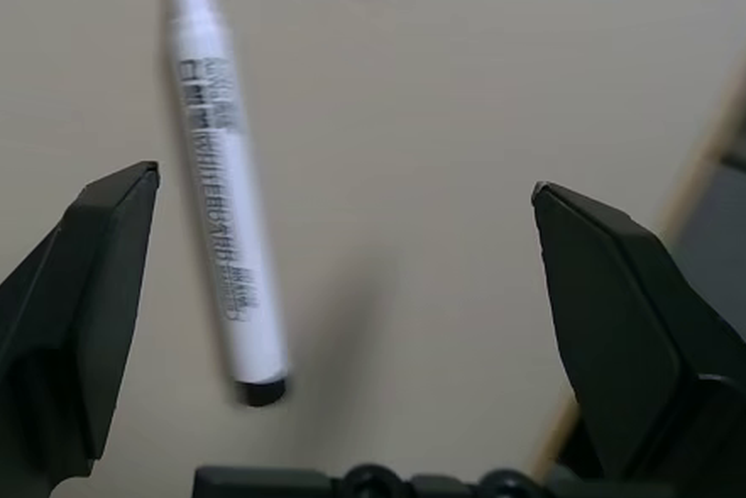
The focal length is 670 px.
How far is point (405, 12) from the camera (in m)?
0.189
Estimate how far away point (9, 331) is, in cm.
7.8
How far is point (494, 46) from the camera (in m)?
0.192
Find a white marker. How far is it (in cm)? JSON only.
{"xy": [225, 180], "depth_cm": 19.4}
